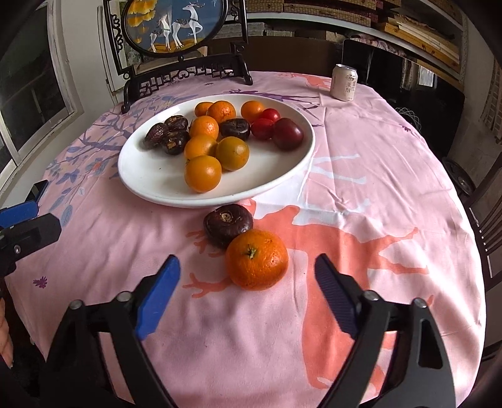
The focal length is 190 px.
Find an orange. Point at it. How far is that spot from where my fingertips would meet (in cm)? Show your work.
Where the fingertips would meet: at (250, 258), depth ≈ 12.9 cm
Orange: at (257, 258), depth ≈ 11.8 cm
Forward = object depth - fingertip depth = 11.8 - 12.9 = -1.1 cm
Right of the fingertips ≈ 0.4 cm
Down from the fingertips ≈ -0.3 cm
Total distance = √(forward² + right² + down²) = √((-1.1)² + 0.4² + (-0.3)²) = 1.2 cm
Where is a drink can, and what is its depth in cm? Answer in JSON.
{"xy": [344, 80], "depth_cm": 34.3}
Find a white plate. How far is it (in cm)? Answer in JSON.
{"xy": [154, 174], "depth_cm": 21.6}
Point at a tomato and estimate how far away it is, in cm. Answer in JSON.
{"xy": [262, 128], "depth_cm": 23.5}
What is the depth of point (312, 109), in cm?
31.7
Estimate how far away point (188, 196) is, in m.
0.187
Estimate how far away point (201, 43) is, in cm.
39.8
